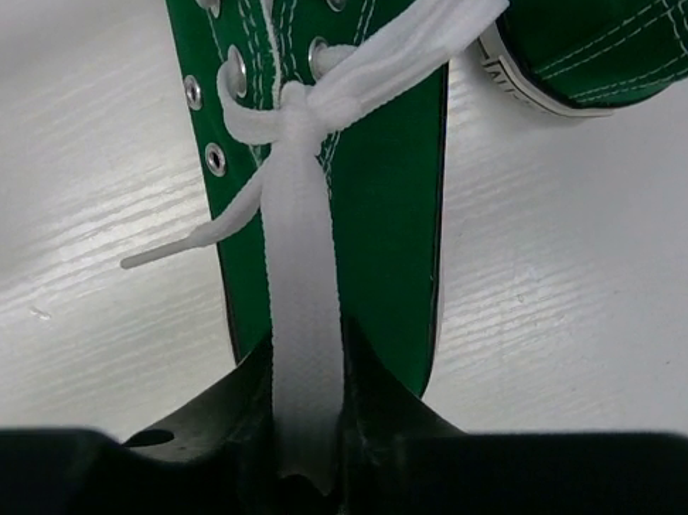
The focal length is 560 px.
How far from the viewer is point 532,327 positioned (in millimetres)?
192

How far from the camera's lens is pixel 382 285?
6.46 inches

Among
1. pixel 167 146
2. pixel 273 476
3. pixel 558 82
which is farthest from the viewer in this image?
pixel 167 146

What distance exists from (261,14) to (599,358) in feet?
0.516

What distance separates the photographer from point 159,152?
0.178 meters

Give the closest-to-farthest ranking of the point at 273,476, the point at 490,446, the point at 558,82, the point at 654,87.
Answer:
the point at 490,446
the point at 273,476
the point at 654,87
the point at 558,82

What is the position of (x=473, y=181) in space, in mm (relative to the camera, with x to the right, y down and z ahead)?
(42, -25, 182)

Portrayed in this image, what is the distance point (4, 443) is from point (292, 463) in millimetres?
75

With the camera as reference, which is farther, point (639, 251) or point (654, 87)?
point (639, 251)

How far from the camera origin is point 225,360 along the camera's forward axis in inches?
7.51

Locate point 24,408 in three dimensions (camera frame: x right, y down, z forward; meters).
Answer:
(-0.112, 0.053, 0.192)

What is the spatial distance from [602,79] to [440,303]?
0.086 meters

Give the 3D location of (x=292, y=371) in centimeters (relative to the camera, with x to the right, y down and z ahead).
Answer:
(-0.9, 2.1, 10.1)

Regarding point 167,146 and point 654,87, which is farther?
point 167,146

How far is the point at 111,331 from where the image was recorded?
188 mm

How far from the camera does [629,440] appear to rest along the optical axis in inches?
1.34

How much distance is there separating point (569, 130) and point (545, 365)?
80 millimetres

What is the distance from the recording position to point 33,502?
0.031 metres

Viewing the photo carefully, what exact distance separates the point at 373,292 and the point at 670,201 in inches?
4.18

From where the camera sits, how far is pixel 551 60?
0.140 meters

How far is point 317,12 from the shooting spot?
0.416 feet

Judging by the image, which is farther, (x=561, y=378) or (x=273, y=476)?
(x=561, y=378)
